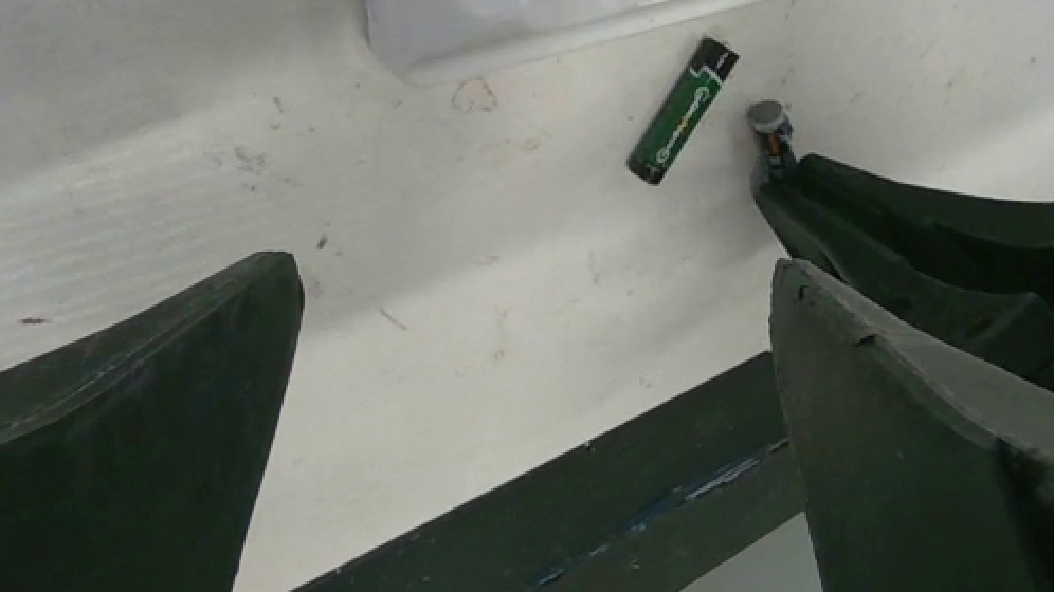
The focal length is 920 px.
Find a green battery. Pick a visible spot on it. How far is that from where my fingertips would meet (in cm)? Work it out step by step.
Where the fingertips would meet: at (532, 272), depth ≈ 14.9 cm
Green battery: at (716, 60), depth ≈ 24.8 cm
Ahead = object depth - fingertip depth = 24.8 - 14.9 = 9.9 cm
Right of the fingertips ≈ 4.6 cm
Down from the fingertips ≈ -4.6 cm
Total distance = √(ahead² + right² + down²) = √(9.9² + 4.6² + (-4.6)²) = 11.8 cm
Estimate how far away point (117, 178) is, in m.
0.177
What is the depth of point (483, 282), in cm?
24.8
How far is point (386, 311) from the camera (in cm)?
23.3
